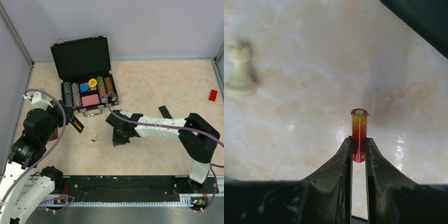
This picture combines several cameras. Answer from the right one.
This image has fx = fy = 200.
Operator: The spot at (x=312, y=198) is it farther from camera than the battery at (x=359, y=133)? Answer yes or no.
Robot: No.
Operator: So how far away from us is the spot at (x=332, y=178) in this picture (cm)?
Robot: About 7.8cm from the camera.
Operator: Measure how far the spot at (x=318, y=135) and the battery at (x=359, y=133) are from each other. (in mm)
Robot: 67mm or so.
